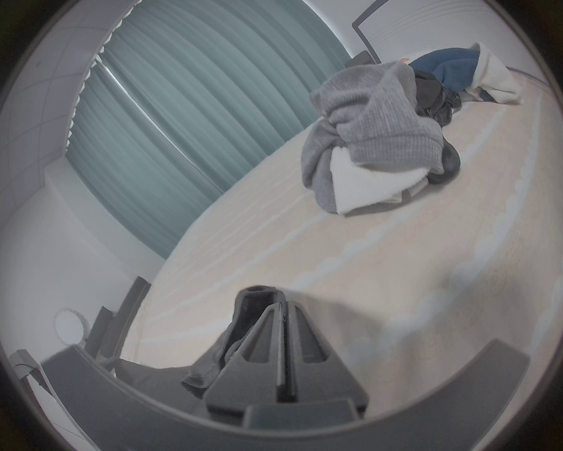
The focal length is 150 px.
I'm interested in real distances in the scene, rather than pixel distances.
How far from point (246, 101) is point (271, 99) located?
204mm

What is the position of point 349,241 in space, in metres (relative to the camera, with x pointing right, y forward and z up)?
(0.068, 0.143, -0.016)

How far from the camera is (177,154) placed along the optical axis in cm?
117.1

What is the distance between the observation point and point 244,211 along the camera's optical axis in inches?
17.62

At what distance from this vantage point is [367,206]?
154 millimetres

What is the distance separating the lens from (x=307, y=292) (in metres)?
0.136

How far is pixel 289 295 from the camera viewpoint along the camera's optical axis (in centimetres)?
14.5

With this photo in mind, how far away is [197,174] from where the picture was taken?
1305mm

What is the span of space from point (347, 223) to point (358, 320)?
10.0 cm

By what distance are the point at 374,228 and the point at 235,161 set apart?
54.55 inches

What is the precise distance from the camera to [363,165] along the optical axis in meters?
0.132

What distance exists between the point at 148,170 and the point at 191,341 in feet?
5.758

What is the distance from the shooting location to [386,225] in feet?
0.411

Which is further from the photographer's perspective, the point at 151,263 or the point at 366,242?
the point at 151,263

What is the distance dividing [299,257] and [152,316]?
2.116 feet

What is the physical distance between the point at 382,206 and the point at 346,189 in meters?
0.043

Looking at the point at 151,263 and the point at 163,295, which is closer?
the point at 163,295

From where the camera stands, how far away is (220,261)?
12.66 inches

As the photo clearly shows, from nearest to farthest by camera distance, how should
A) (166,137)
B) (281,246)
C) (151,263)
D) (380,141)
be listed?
1. (380,141)
2. (281,246)
3. (166,137)
4. (151,263)

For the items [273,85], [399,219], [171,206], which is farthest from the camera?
[171,206]

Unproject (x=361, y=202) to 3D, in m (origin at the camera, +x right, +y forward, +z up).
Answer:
(0.078, 0.137, 0.022)

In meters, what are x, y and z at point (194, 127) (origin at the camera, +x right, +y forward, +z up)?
(-0.748, 1.065, 0.848)

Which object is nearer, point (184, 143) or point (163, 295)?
point (163, 295)
